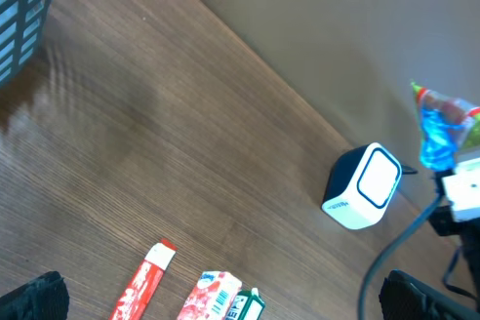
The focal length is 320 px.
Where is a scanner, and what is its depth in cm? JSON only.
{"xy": [364, 185], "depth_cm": 49.1}
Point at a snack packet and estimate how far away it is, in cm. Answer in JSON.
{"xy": [460, 111], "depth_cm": 34.9}
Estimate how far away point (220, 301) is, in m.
0.33
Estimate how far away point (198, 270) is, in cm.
38.3
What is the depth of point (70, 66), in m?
0.37
